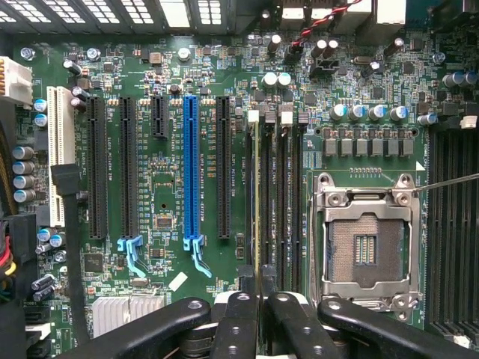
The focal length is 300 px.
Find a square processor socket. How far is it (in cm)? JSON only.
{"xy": [368, 235], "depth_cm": 19.9}
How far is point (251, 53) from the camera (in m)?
0.196
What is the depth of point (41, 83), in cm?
19.2
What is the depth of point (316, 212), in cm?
19.9
